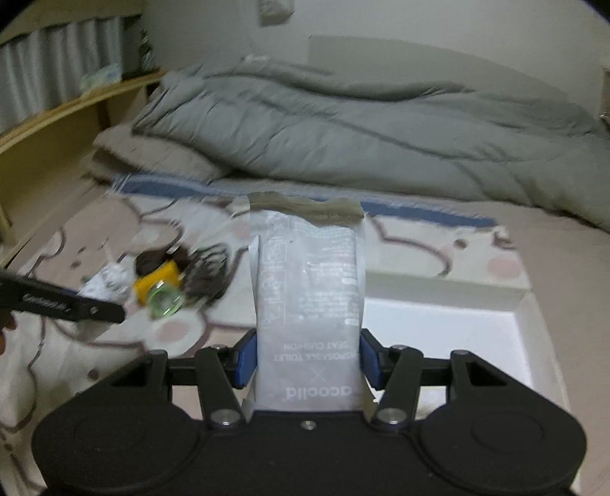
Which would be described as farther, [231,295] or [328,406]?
[231,295]

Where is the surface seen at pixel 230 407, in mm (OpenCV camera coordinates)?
(-19, 33, 58)

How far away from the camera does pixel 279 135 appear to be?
2.249 feet

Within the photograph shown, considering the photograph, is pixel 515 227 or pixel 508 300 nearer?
pixel 508 300

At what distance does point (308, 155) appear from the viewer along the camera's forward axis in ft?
2.189

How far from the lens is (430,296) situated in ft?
1.205

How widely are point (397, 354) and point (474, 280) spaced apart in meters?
0.402

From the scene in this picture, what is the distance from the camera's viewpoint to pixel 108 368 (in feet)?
0.952

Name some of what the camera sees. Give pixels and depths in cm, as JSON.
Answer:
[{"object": "white box", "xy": [450, 324], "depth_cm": 34.8}, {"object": "slick packet", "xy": [309, 301], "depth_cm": 12.0}]

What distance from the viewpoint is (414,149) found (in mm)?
635

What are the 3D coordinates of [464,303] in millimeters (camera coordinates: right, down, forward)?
(220, 54, 360)

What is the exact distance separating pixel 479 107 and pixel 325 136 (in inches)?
22.75

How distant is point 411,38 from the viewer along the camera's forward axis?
804 mm

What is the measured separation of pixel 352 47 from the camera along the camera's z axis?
34.94 inches

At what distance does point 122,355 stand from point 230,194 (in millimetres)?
418

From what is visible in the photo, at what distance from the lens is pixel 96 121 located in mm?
842

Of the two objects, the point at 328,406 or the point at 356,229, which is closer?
the point at 328,406

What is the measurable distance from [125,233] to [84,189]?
0.408 metres
